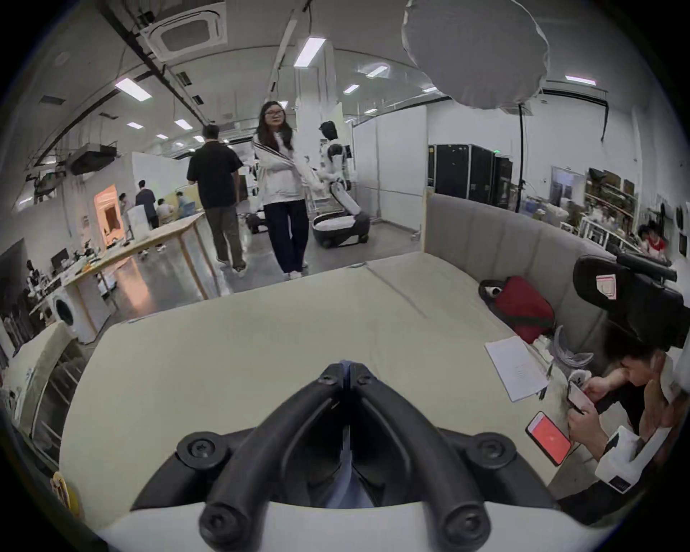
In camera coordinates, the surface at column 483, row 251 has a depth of 0.74 metres.
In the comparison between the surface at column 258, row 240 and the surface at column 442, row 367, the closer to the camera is the surface at column 442, row 367.
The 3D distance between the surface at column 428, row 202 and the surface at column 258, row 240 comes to 2.89 metres.
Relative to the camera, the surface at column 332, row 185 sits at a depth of 2.27 metres.
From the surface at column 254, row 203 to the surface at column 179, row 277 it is 1.79 metres.
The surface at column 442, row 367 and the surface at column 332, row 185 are 2.27 metres apart.
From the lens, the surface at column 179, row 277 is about 2.30 metres away.
